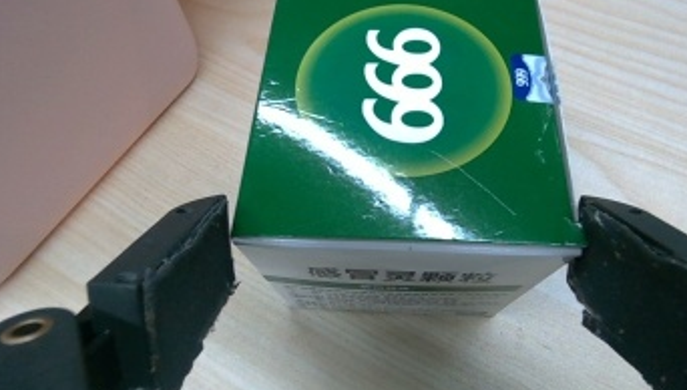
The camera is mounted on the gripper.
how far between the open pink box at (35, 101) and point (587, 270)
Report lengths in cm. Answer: 16.9 centimetres or so.
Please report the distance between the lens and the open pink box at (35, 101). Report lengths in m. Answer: That's 0.147 metres.
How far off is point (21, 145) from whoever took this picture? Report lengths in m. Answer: Point (21, 145) sits about 0.150 metres away.
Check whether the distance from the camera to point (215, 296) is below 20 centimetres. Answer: yes
